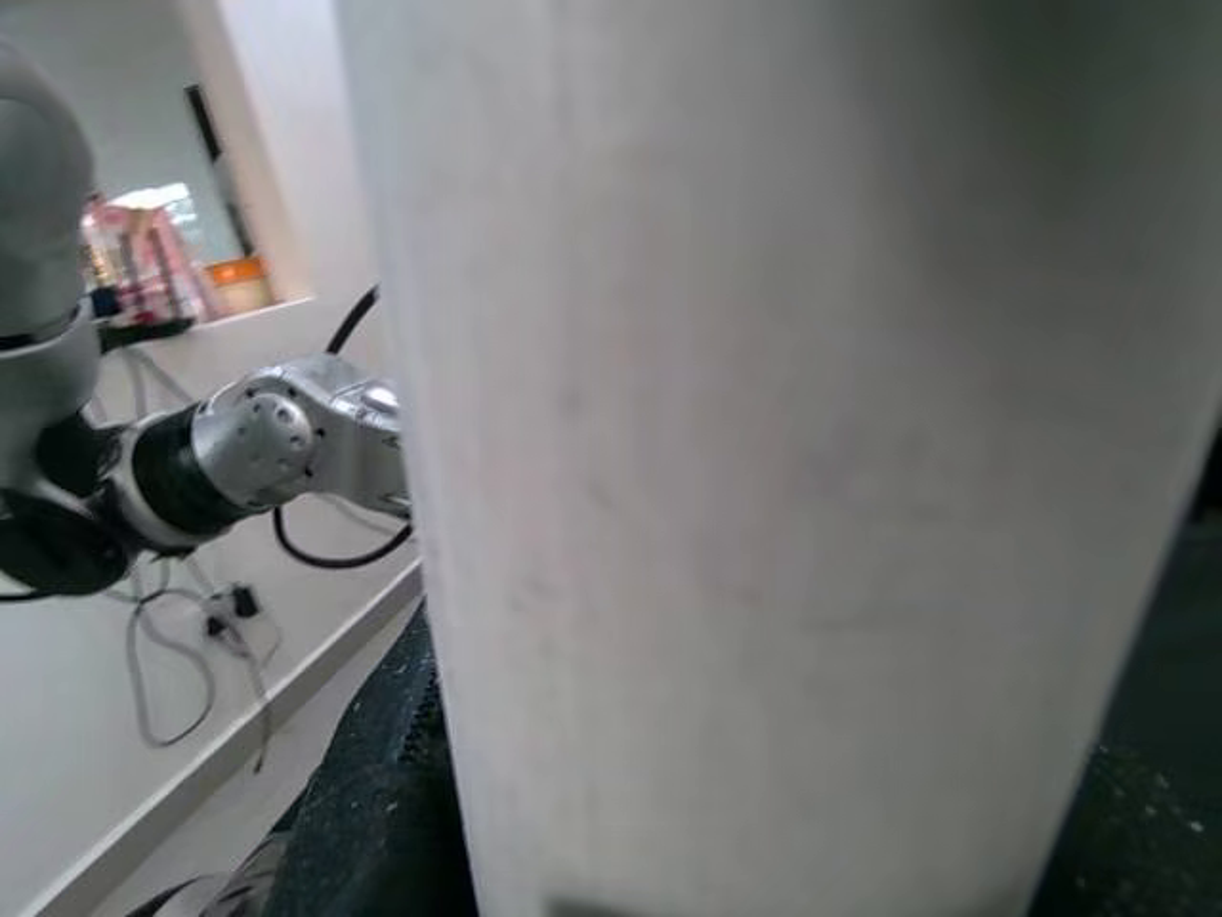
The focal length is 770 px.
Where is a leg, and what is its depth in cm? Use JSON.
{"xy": [802, 438], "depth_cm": 4.7}
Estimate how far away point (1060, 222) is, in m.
0.04
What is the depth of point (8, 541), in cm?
33.4
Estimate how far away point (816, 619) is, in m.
0.05
